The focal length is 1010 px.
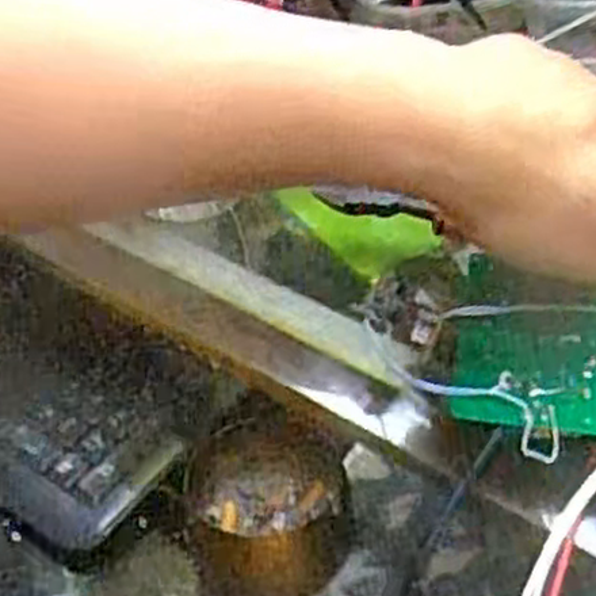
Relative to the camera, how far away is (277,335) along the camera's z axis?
451 mm

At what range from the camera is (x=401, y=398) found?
418 mm

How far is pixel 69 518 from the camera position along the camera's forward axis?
1.717 feet

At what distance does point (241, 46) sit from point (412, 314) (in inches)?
5.38

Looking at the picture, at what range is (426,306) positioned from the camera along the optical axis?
1.381 ft

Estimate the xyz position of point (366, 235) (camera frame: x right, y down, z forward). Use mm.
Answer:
(36, -33, 524)

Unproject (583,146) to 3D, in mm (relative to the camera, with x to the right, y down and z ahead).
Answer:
(102, -54, 357)

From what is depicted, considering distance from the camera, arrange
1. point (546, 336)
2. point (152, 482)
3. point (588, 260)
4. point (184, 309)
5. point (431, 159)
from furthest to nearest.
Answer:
1. point (152, 482)
2. point (184, 309)
3. point (546, 336)
4. point (588, 260)
5. point (431, 159)

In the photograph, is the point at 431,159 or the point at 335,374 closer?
the point at 431,159

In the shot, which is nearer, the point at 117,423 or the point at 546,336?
the point at 546,336

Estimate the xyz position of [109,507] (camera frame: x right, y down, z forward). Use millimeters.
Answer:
(-95, 105, 516)

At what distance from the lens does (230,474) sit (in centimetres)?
53.6

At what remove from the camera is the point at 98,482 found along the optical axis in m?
0.53

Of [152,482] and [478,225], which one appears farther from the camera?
[152,482]

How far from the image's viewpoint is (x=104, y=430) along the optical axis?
55.5 cm

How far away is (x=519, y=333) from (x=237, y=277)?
0.448 feet

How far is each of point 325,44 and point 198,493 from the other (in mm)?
272

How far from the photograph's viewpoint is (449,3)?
1.912 ft

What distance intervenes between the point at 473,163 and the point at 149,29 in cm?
12.0

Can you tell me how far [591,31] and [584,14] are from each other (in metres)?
0.01

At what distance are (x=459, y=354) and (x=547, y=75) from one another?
0.12 meters

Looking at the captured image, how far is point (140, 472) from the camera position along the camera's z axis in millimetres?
533

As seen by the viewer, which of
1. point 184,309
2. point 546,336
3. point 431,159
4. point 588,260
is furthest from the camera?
point 184,309
